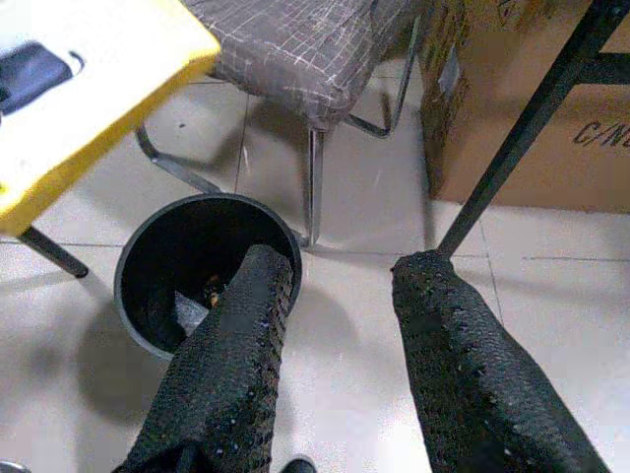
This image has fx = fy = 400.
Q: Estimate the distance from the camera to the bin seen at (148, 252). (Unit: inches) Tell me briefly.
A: About 22.9 inches from the camera.
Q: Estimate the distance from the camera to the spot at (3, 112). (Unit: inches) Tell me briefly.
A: About 8.8 inches from the camera.
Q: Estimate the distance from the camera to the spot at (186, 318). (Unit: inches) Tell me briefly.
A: About 26.8 inches from the camera.
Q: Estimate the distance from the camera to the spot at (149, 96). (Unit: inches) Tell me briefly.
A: About 9.5 inches from the camera.
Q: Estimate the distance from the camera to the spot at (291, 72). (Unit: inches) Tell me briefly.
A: About 18.8 inches from the camera.
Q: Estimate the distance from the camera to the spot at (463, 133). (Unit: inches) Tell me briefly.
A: About 28.7 inches from the camera.
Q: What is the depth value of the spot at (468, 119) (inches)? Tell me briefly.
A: The camera is 27.9 inches from the spot at (468, 119).
